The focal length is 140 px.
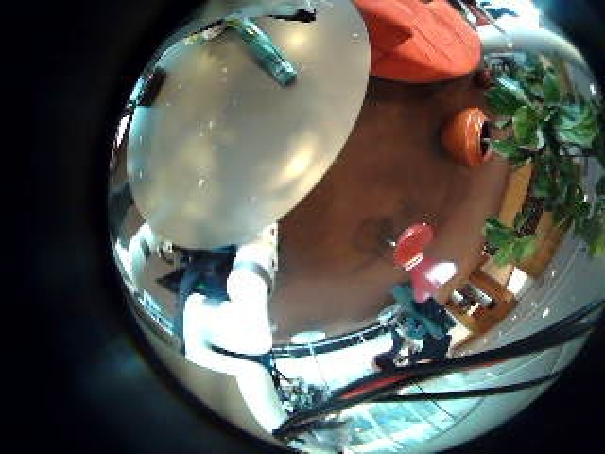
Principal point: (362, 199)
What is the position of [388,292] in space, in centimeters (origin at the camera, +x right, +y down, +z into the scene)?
(42.5, 153.9, 208.9)

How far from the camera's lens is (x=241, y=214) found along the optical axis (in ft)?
0.88

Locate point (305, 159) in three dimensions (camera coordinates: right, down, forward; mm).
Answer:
(-131, -91, 301)

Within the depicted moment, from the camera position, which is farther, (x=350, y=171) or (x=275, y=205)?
(x=350, y=171)

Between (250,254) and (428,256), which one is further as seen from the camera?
(428,256)

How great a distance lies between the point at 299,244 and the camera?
3.828 ft

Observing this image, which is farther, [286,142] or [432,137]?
[432,137]

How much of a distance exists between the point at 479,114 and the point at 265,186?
1758 millimetres

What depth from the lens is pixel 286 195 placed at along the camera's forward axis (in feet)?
1.00

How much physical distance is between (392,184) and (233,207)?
1.28 meters

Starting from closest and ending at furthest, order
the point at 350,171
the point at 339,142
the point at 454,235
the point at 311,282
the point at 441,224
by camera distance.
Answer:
the point at 339,142, the point at 350,171, the point at 311,282, the point at 441,224, the point at 454,235

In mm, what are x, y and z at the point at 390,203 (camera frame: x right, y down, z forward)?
(283, 36, 1448)

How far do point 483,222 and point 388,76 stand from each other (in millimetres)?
4208

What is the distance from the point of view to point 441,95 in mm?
1281

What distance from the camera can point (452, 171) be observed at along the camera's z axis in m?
1.77

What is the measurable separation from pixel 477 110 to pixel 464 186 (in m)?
1.34

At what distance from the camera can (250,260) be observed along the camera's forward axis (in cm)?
26.0

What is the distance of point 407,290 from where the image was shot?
196.8 cm

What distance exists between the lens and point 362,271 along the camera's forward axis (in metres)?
1.62

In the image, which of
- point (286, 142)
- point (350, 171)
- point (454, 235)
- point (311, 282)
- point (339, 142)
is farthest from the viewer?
point (454, 235)

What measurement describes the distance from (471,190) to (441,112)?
1.63 m

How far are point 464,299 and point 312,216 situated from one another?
729.0 cm

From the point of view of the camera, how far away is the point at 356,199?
1.27m
